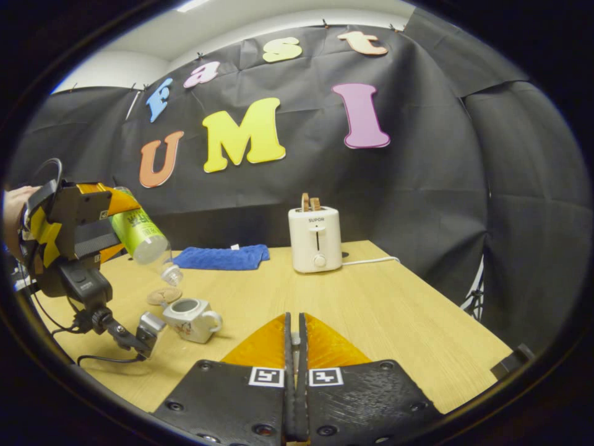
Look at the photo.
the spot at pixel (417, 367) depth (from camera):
13.9 cm.
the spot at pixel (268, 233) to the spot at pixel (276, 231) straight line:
3.4 cm.
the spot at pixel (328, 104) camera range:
65.7 cm.
